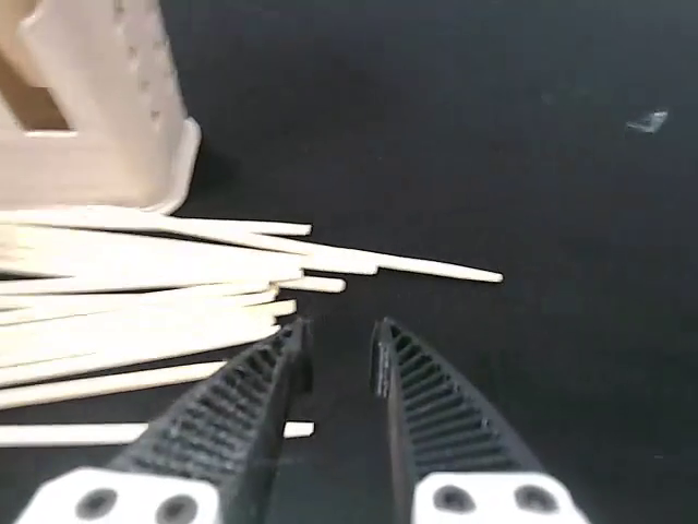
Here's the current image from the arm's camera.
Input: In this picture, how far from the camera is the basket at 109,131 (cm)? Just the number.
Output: 19.0
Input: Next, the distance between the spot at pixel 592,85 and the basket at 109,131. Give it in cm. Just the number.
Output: 25.8
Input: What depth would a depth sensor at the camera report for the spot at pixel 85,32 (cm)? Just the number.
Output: 15.8
